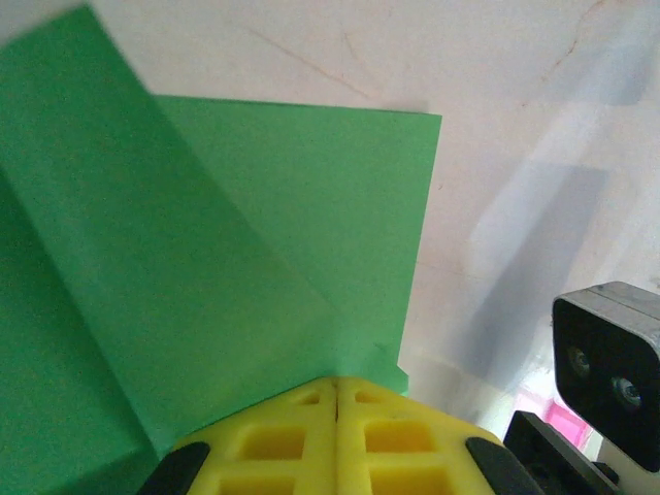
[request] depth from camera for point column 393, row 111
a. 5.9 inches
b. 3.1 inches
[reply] b. 3.1 inches
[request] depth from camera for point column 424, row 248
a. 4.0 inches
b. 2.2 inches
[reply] a. 4.0 inches
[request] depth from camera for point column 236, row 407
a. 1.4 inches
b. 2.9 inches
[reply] b. 2.9 inches
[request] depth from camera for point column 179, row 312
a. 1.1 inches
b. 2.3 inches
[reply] b. 2.3 inches
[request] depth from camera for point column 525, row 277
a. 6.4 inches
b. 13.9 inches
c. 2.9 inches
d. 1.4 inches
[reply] a. 6.4 inches
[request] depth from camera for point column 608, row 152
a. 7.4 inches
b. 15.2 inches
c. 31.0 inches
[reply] a. 7.4 inches
